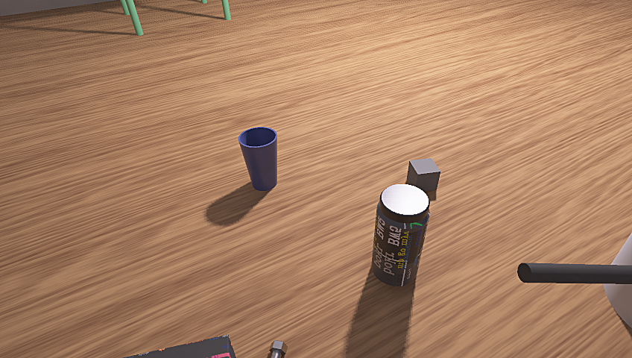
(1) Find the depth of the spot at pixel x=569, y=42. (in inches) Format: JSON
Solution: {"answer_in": 51.2}
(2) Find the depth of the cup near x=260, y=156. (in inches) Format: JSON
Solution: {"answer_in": 25.8}
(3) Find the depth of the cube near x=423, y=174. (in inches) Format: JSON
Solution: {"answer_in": 26.5}
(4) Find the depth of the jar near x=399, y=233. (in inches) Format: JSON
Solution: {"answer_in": 18.3}
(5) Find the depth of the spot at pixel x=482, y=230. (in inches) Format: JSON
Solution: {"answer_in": 24.3}
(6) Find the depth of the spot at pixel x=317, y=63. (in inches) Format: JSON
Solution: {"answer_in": 48.3}
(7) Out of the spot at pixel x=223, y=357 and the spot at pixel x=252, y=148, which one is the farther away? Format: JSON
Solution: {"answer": "spot at pixel x=252, y=148"}
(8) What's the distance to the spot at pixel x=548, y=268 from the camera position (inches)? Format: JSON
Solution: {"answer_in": 16.0}
